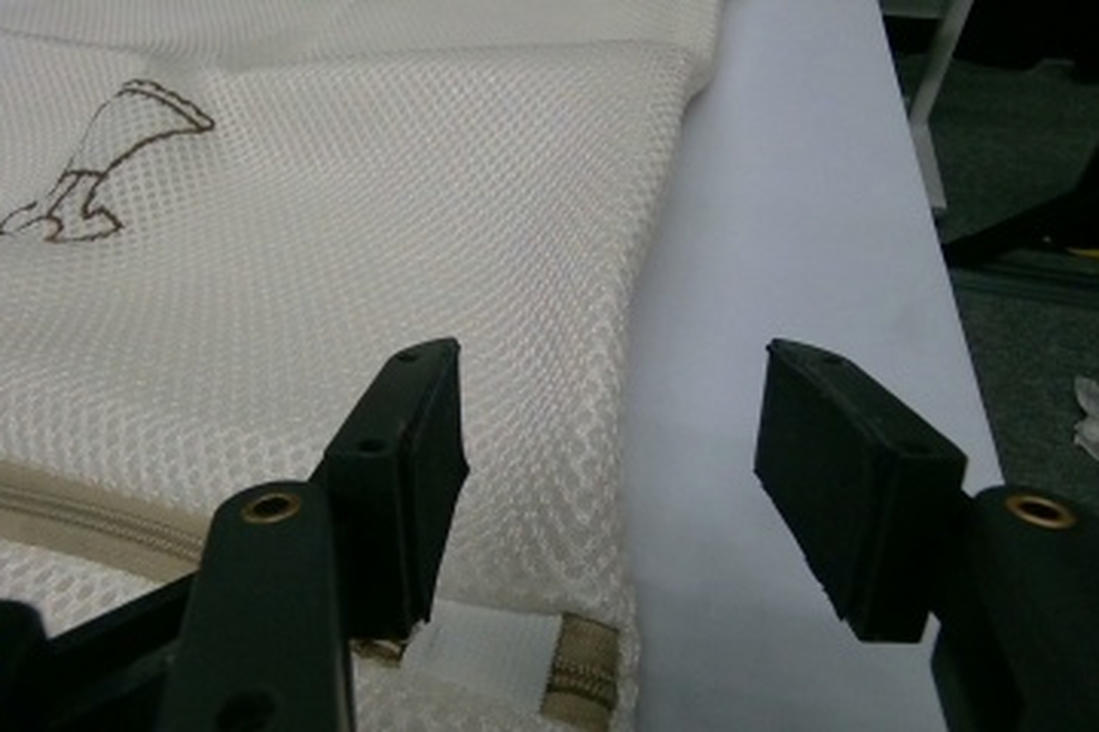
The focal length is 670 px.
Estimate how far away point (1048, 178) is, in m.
1.414
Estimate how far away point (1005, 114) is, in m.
1.598
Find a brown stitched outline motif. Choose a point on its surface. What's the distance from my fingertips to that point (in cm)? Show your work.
Where the fingertips would meet: pixel (607, 404), depth ≈ 11.2 cm
Brown stitched outline motif: pixel (68, 205), depth ≈ 20.6 cm
Ahead = object depth - fingertip depth = 20.6 - 11.2 = 9.4 cm
Right of the fingertips ≈ -16.1 cm
Down from the fingertips ≈ -5.6 cm
Straight-line distance = √(ahead² + right² + down²) = √(9.4² + (-16.1)² + (-5.6)²) = 19.5 cm
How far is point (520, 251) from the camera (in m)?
0.192
